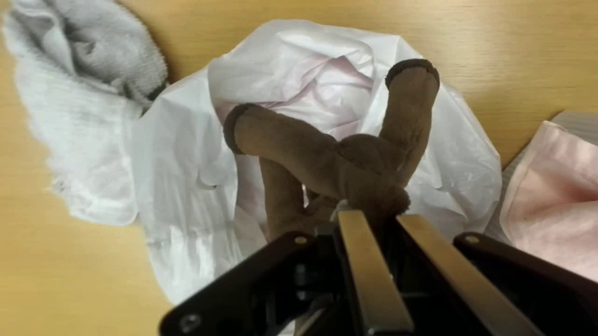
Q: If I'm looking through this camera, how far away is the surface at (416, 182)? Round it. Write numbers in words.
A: thirteen inches
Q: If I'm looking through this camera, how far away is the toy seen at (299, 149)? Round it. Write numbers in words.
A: six inches
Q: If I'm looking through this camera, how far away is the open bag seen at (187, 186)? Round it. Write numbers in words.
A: eleven inches
